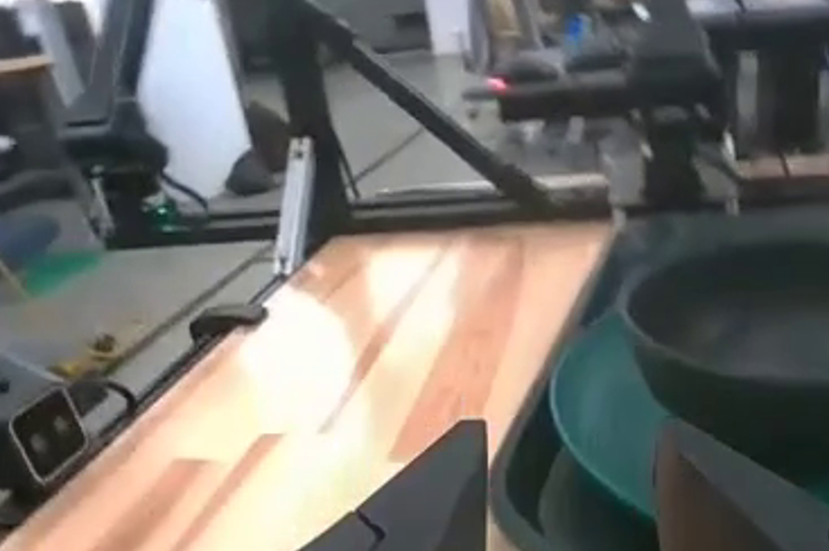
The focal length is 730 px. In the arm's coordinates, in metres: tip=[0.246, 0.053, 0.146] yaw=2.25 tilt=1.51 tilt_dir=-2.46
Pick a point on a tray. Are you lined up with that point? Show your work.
Tray: at (570, 527)
Spot straight below the gripper: below the image
Offset right in the image ≈ 0.014 m
Offset up in the image ≈ 0.173 m
Image right, in the arm's axes = (cos(yaw), sin(yaw)) = (cos(2.25), sin(2.25)) = (-0.628, 0.778)
Image up, in the arm's axes = (-sin(yaw), cos(yaw)) = (-0.778, -0.628)
Move = offset right × image right + offset up × image up = 0.014 × (-0.628, 0.778) + 0.173 × (-0.778, -0.628) = (-0.143, -0.098) m
New position = tip + move = (0.246, 0.053) + (-0.143, -0.098) = (0.103, -0.045) m
Length of the move = √((-0.143)² + (-0.098)²) = 0.173 m
Lined up (within 0.02 m)? 0.173 ≥ 0.02, so no
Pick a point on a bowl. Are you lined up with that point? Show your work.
Bowl: at (800, 339)
Spot straight below the gripper: below the image
Offset right in the image ≈ 0.161 m
Offset up in the image ≈ 0.294 m
Image right, in the arm's axes = (cos(yaw), sin(yaw)) = (cos(2.25), sin(2.25)) = (-0.628, 0.778)
Image up, in the arm's axes = (-sin(yaw), cos(yaw)) = (-0.778, -0.628)
Move = offset right × image right + offset up × image up = 0.161 × (-0.628, 0.778) + 0.294 × (-0.778, -0.628) = (-0.330, -0.059) m
New position = tip + move = (0.246, 0.053) + (-0.330, -0.059) = (-0.084, -0.006) m
Length of the move = √((-0.330)² + (-0.059)²) = 0.335 m
Lined up (within 0.02 m)? 0.335 ≥ 0.02, so no
